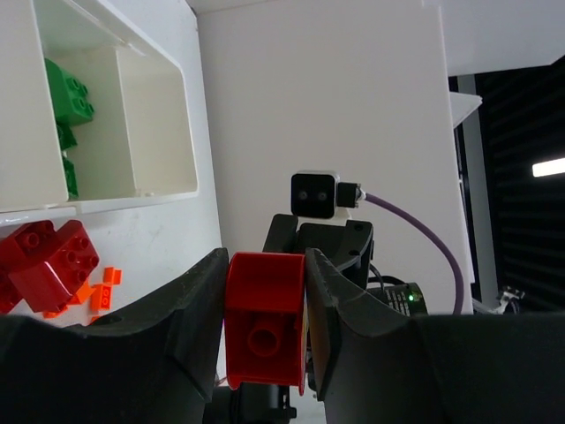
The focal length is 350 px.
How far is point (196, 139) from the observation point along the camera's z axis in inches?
26.53

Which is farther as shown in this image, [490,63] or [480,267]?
[480,267]

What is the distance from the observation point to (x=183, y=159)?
0.374m

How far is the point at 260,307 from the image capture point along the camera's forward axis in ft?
0.417

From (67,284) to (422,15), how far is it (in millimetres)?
837

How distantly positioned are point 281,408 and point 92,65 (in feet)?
1.503

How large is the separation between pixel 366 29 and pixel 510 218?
344.3cm

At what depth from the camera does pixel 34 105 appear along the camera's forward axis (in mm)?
207

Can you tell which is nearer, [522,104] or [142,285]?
[142,285]

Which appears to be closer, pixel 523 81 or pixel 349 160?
pixel 349 160

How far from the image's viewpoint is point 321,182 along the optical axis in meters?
0.312

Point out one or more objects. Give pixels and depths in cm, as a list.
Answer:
- red brick (266,322): 13.0 cm

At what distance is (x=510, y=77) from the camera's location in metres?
3.145

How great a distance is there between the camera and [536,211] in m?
3.092

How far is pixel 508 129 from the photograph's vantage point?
3281mm

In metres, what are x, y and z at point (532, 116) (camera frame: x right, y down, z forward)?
(2.144, -0.870, 2.948)

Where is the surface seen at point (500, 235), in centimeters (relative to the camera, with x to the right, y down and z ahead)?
(232.8, 19.8, 368.0)

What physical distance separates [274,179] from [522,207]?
3378mm
